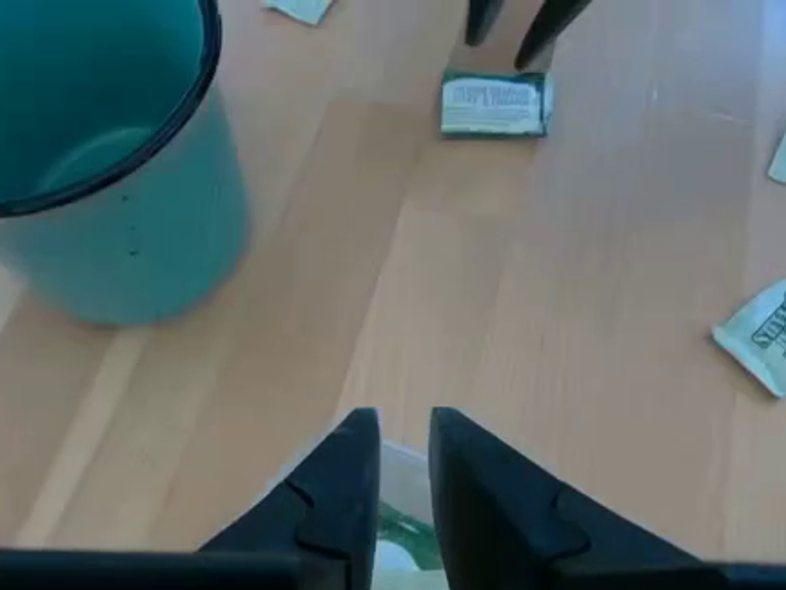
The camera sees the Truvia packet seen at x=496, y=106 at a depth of 27 centimeters.
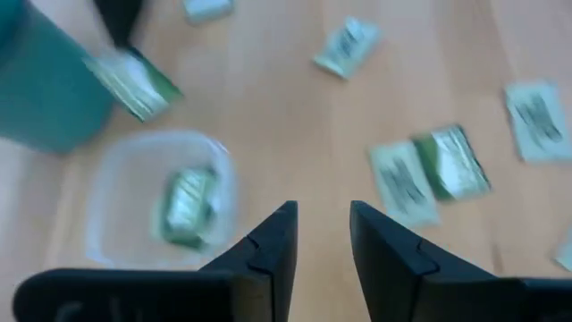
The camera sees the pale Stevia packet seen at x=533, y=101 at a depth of 21 centimeters.
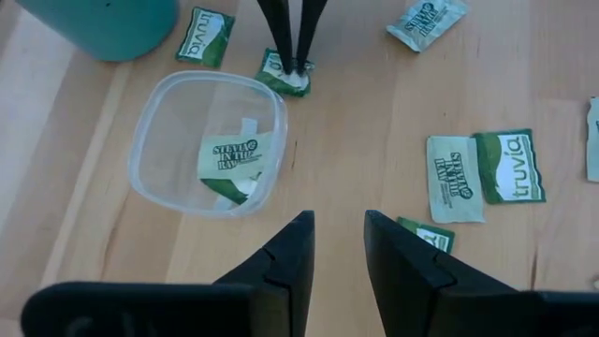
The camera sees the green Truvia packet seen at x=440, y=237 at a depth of 20 centimeters.
